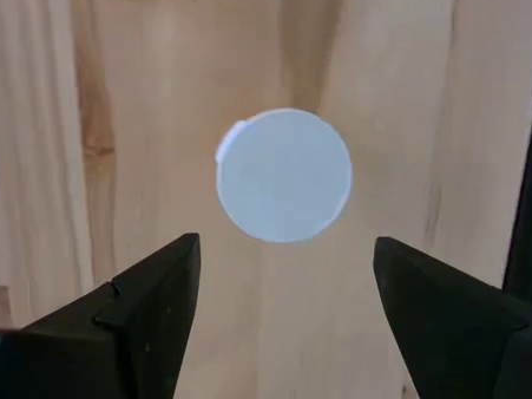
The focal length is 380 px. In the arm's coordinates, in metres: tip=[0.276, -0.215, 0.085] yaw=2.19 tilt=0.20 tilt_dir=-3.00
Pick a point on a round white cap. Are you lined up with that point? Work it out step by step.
Round white cap: at (284, 176)
Where the gripper would land: (283, 236)
Gap right in the picture ≈ 0.000 m
Gap up in the picture ≈ 0.021 m
Picture right, in the arm's axes = (cos(yaw), sin(yaw)) = (cos(2.19), sin(2.19)) = (-0.580, 0.814)
Picture up, in the arm's axes = (-sin(yaw), cos(yaw)) = (-0.814, -0.580)
Move = gap right * picture right + gap up * picture up = 0.000 * (-0.580, 0.814) + 0.021 * (-0.814, -0.580) = (-0.017, -0.012) m
Target = tip + move = (0.276, -0.215) + (-0.017, -0.012) = (0.259, -0.227) m
Length of the move = sqrt((-0.017)^2 + (-0.012)^2) = 0.021 m
Lined up (within 0.02 m)? 0.021 >= 0.02, so no
